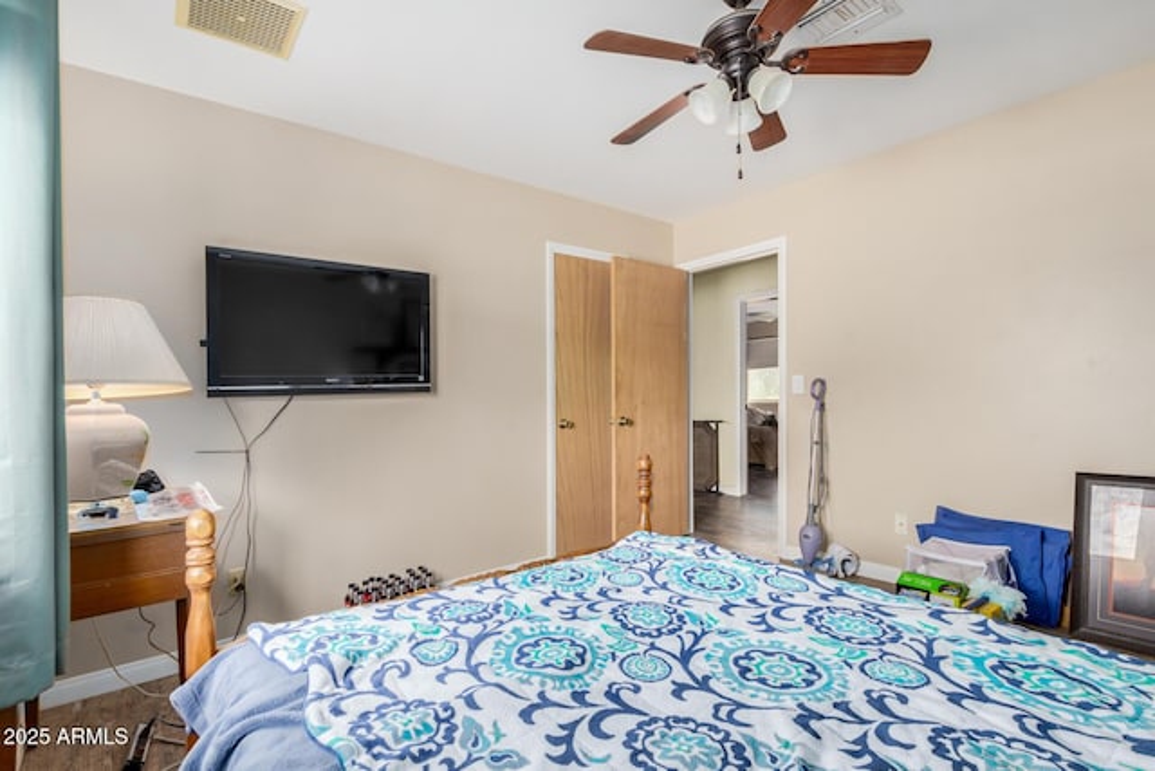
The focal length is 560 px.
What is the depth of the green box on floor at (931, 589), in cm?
252.5
